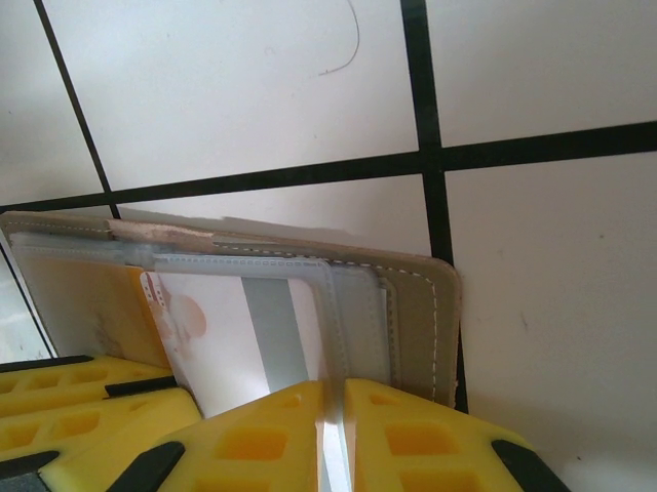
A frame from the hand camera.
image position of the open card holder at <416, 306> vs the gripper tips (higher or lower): Higher.
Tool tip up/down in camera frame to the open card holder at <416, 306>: Up.
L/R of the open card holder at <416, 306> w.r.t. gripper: Right.
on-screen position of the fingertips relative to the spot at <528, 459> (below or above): Above.
